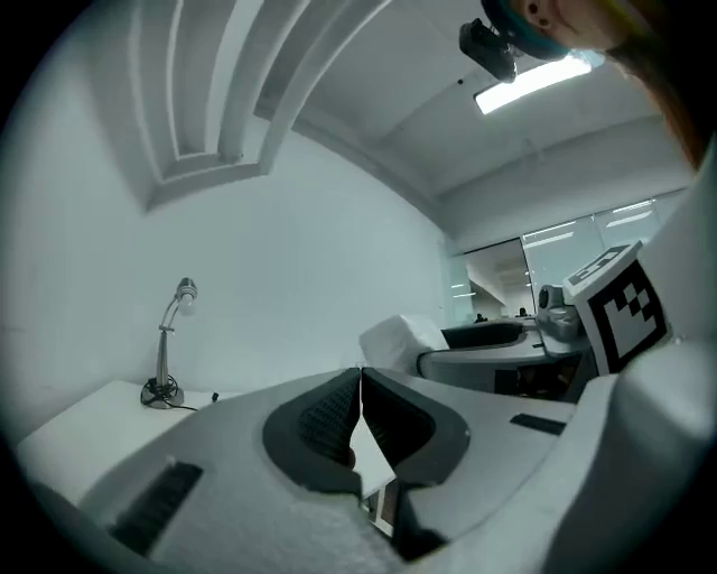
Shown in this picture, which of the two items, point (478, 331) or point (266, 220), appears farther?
point (266, 220)

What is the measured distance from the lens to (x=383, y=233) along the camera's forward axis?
1.291m

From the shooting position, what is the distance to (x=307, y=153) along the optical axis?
0.968m

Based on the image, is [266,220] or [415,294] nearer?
[266,220]

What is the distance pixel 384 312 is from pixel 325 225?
0.686 metres

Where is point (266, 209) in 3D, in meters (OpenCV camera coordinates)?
(-0.480, -0.394, 0.760)

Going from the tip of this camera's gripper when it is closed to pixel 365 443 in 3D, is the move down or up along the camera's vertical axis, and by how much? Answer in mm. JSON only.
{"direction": "down", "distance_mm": 622}

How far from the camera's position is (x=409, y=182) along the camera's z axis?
79.20 inches

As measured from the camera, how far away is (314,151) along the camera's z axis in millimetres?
1003

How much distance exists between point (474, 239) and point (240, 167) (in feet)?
9.096

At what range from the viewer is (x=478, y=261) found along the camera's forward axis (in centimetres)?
355.0

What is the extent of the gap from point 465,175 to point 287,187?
2652 mm

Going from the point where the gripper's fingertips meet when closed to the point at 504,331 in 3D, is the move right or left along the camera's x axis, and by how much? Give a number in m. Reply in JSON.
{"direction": "right", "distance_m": 0.140}

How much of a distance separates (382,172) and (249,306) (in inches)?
71.50

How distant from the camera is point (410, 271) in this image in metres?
1.430

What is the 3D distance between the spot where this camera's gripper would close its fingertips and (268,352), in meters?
0.737

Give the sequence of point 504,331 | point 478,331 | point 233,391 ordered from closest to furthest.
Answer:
point 504,331
point 478,331
point 233,391

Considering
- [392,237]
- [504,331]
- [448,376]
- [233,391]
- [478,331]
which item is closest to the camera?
[448,376]

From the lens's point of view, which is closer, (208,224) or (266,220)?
(208,224)

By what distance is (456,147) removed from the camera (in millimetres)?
1692

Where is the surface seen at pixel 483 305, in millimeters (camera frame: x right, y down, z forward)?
(4024, 638, 4788)

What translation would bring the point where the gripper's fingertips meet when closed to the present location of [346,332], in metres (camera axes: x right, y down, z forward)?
(-0.082, 0.211, 0.829)

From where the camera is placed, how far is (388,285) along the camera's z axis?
1216 mm

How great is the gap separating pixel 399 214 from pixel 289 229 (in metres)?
1.061

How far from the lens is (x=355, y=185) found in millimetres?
1195

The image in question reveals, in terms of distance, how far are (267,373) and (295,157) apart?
1251 millimetres

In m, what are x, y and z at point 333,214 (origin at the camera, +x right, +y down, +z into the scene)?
(-0.168, -0.452, 1.018)
